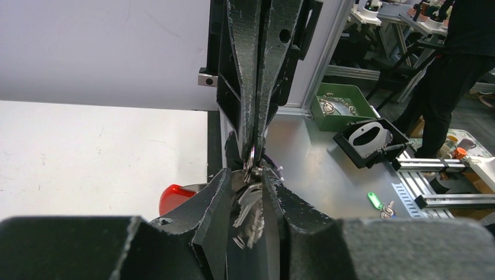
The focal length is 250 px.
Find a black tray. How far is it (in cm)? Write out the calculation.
Position in the image: (387, 154)
Endpoints: (356, 122), (390, 161)
Span in the image = sqrt((390 - 356)**2 + (161 - 122)**2) = 52 px
Real span ~ 14.9 cm
Depth = focal length * real span / span in the image = 250 * 14.9 / 52 = 71.6 cm
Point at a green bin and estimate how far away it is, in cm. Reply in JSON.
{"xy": [332, 122], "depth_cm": 79.3}
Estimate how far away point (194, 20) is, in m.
0.66
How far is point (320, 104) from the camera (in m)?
0.90
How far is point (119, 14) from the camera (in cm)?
62.0
